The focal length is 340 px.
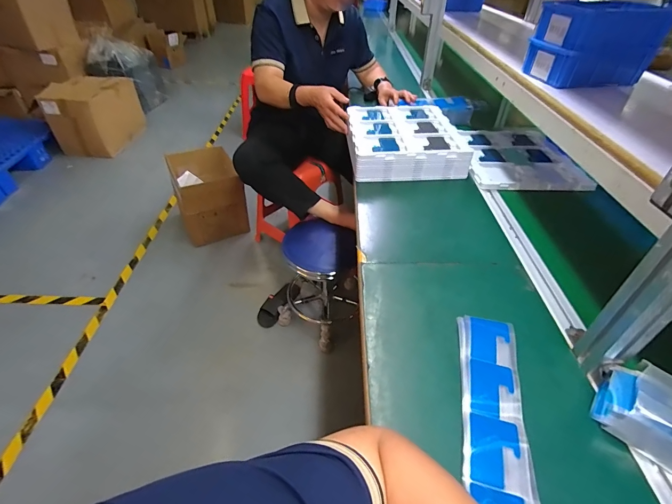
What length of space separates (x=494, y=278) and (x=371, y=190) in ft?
1.191

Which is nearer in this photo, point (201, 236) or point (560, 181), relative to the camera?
point (560, 181)

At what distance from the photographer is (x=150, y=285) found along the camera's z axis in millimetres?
1480

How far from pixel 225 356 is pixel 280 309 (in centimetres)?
27.0

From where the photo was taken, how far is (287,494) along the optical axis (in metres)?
0.208

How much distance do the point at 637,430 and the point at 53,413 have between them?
4.849 feet

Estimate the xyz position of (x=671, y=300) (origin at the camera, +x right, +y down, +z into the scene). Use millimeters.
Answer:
(360, 52, 365)

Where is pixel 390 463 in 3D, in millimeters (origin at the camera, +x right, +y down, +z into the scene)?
(48, 185, 299)

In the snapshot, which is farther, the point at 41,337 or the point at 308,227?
the point at 41,337

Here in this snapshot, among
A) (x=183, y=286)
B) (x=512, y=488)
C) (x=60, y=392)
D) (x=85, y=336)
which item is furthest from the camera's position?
(x=183, y=286)

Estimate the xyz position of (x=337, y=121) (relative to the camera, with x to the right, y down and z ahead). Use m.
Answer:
(0.004, -0.366, 0.958)

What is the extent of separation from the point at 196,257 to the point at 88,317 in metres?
0.502

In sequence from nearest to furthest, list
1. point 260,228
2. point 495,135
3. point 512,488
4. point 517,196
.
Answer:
point 512,488 → point 517,196 → point 495,135 → point 260,228

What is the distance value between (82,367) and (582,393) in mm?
1448

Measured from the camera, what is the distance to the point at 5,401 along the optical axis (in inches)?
54.16

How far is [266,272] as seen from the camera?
1560 mm

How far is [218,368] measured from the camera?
1.284 meters

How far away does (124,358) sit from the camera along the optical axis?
1247 millimetres

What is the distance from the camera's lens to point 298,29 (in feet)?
3.520

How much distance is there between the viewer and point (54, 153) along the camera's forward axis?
205.9cm

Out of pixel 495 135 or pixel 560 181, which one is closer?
pixel 560 181

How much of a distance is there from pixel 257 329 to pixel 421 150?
3.066 feet

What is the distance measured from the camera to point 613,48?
1.931 feet
